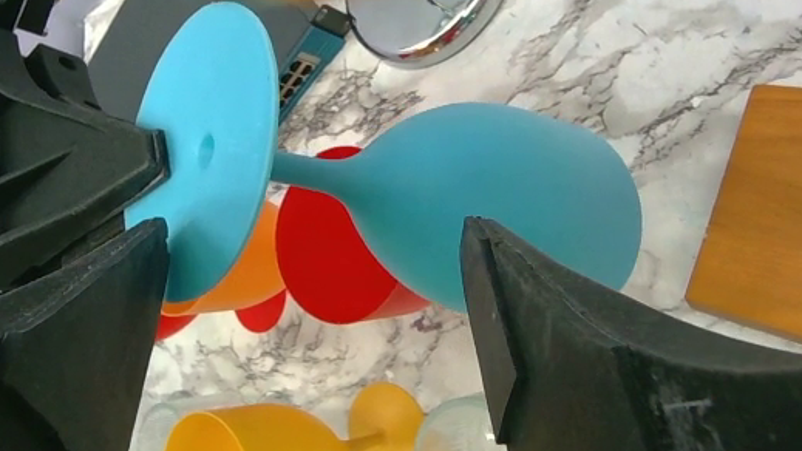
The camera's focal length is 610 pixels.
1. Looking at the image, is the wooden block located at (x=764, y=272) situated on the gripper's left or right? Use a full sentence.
To center on the wooden block, the arm must translate right.
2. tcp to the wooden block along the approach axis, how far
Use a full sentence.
Counting only the direction the gripper points, the wooden block is ahead of the jaw tips by 6.5 centimeters.
